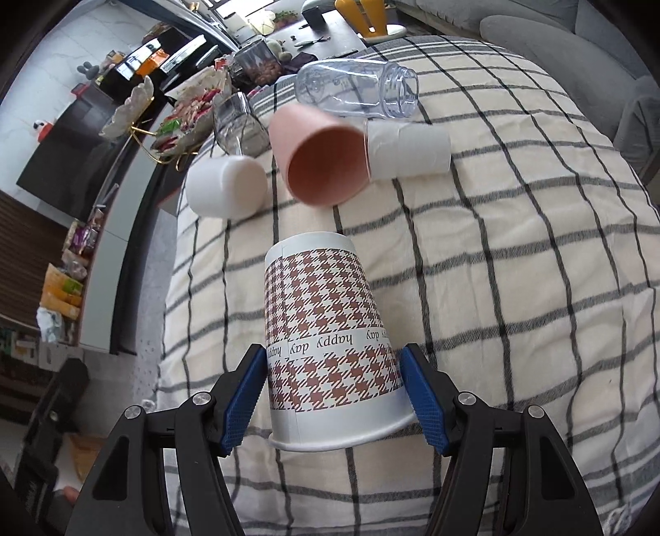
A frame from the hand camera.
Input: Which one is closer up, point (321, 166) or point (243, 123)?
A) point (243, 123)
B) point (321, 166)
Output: B
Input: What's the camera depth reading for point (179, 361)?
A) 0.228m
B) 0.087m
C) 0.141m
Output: A
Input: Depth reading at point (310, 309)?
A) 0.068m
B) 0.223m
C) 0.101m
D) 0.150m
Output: C
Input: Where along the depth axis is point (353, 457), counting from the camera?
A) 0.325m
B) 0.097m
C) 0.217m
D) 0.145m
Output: D
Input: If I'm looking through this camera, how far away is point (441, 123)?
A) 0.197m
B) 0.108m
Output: A
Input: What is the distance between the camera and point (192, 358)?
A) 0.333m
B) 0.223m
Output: B
